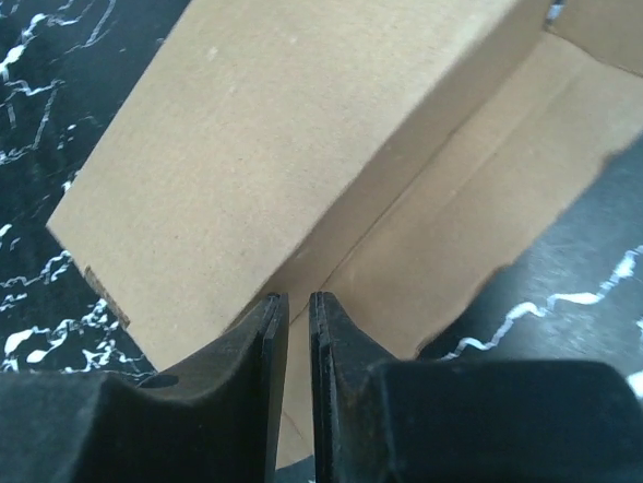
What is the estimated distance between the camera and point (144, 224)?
154 millimetres

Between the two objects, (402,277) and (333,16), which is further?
(402,277)

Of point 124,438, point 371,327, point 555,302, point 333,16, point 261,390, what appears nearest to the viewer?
point 124,438

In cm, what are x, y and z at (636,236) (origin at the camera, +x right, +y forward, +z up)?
(10.9, 14.7, 0.2)

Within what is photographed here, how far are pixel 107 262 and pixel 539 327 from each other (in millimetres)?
162

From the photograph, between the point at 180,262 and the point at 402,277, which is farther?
the point at 402,277

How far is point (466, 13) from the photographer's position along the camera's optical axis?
0.391 ft

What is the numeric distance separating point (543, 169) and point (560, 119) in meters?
0.02

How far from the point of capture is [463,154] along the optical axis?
0.552 ft

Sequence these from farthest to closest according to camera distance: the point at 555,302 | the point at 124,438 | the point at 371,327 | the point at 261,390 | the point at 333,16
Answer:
the point at 371,327 > the point at 555,302 > the point at 333,16 > the point at 261,390 > the point at 124,438

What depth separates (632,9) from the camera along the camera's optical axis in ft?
0.50

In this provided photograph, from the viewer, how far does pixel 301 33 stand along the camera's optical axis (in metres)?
0.14

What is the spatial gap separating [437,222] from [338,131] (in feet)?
0.20

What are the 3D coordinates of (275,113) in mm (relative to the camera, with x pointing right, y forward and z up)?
(-15, 137, 41)

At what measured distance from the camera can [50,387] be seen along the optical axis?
0.03 metres

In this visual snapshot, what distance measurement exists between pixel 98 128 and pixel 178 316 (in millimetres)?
145

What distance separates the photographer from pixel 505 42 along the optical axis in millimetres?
133

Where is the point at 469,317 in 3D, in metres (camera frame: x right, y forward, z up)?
(0.057, 0.164, -0.029)

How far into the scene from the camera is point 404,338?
17.3 centimetres

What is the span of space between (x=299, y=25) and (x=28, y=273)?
220 mm

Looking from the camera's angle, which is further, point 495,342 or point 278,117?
point 495,342

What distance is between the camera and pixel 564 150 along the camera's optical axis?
156 millimetres

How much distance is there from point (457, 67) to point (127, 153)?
0.12 metres
